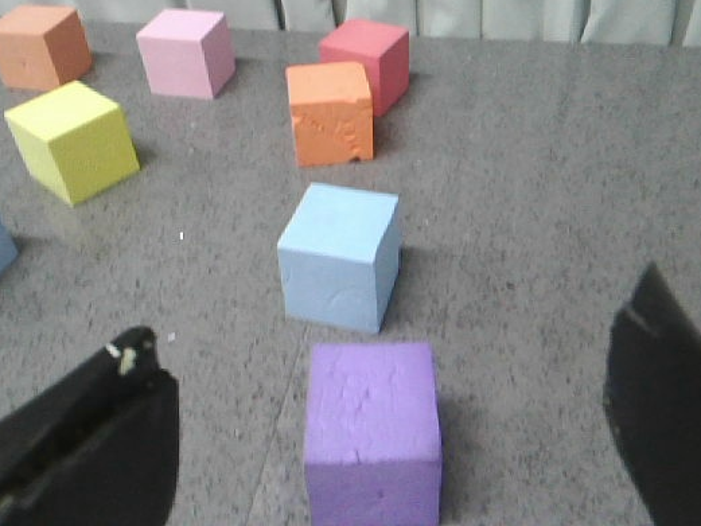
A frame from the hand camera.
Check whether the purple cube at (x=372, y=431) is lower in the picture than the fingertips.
Yes.
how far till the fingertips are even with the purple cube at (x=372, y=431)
Roughly 133mm ahead of the tips.
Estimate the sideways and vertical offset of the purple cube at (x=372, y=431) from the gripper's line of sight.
You'd go 4mm left and 128mm down.
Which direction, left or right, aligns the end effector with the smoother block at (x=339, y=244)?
Going by the photo, left.
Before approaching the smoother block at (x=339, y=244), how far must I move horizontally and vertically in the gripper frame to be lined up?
Move the gripper 24mm left and 92mm down.
